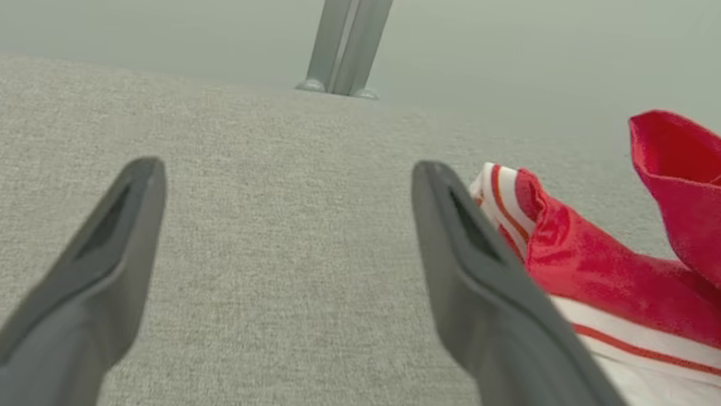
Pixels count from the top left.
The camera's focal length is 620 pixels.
From the lens, the point at x=347, y=199 is about 33.4 centimeters away.
From the lens, the point at x=470, y=24 is about 76.6 centimeters away.
From the lens, the point at x=97, y=254 is about 7.8 centimeters away.
From the lens, the point at x=298, y=386 is about 23.2 centimeters away.
From the lens, the point at x=512, y=29 is about 78.3 centimeters away.
